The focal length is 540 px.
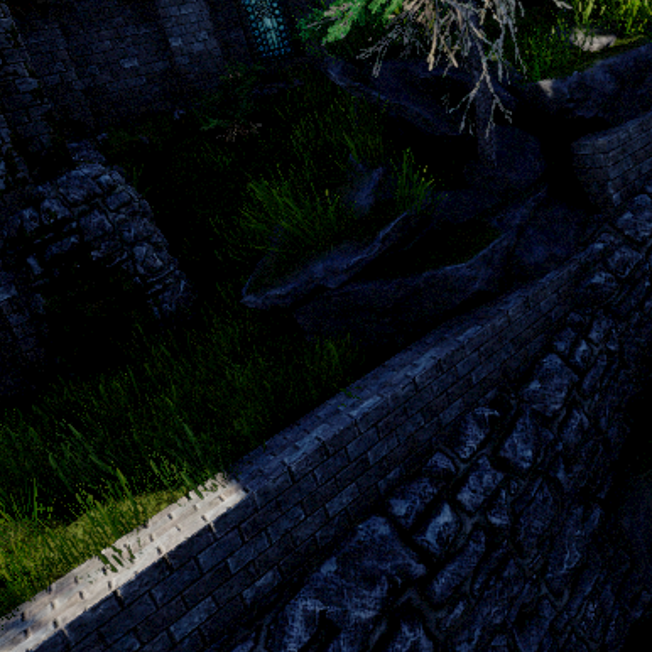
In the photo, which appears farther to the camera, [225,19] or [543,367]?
[225,19]

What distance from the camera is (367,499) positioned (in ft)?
17.7

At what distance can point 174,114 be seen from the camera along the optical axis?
34.7 ft

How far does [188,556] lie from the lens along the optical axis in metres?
4.44

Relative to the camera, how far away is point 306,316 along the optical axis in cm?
635

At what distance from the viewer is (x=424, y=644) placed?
5.20 meters

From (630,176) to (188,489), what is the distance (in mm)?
6704

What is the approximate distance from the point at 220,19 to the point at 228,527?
10446 millimetres

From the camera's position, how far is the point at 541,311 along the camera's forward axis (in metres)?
6.43

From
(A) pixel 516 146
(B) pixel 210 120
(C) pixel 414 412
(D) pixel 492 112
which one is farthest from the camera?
(B) pixel 210 120

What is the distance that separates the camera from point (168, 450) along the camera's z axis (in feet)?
16.2

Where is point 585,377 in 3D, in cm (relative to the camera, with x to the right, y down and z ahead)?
(313, 59, 655)

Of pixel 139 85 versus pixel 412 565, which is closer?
pixel 412 565

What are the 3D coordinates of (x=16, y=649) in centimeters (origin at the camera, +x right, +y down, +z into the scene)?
(-204, 210, 397)

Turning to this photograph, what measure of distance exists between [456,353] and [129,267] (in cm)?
466

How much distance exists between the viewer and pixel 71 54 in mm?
9623

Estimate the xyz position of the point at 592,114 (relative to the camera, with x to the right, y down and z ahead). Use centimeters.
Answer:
(355, -283, 678)

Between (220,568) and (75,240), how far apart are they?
471 centimetres

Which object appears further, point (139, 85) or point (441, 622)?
point (139, 85)

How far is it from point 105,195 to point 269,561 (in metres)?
5.21

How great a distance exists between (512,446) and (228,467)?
2.97 m

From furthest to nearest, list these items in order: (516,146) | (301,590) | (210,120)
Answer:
(210,120), (516,146), (301,590)

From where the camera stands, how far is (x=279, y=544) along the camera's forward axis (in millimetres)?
4908
